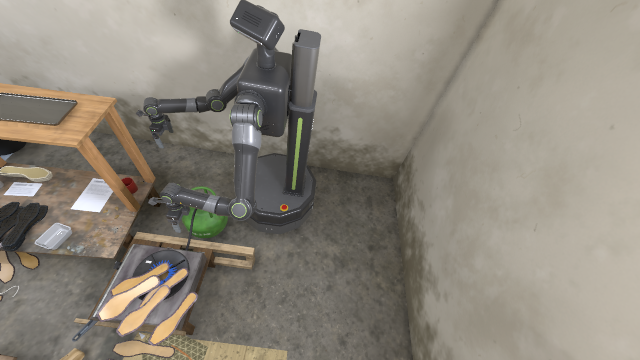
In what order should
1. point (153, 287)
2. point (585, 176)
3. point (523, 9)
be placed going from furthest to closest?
point (153, 287) > point (523, 9) > point (585, 176)

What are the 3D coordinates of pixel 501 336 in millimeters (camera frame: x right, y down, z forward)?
(606, 522, 875)

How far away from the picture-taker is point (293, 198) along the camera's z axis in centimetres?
162.6

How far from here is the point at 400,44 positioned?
1.35 metres

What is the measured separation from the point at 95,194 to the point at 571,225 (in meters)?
2.08

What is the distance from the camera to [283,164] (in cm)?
178.0

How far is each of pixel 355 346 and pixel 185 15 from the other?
1.94m

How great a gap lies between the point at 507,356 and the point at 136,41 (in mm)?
2182

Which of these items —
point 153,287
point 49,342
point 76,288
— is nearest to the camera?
point 153,287

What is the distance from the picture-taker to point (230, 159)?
2.07 meters

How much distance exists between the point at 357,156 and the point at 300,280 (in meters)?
0.99

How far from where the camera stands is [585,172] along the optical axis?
0.69 m

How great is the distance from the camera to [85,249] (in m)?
1.29

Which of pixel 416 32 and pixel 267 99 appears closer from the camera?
pixel 267 99

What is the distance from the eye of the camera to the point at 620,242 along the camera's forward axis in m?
0.59

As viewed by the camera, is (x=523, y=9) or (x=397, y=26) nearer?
(x=523, y=9)

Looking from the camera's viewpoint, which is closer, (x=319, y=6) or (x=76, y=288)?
(x=319, y=6)

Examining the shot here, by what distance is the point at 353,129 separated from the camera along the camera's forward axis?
71.34 inches

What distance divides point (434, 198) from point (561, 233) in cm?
72.9

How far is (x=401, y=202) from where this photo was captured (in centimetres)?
192.6

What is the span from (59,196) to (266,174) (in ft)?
3.67

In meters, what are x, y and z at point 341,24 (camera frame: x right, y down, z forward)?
(0.106, -0.768, 1.295)

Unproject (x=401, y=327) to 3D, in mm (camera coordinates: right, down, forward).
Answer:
(469, 849, 1509)
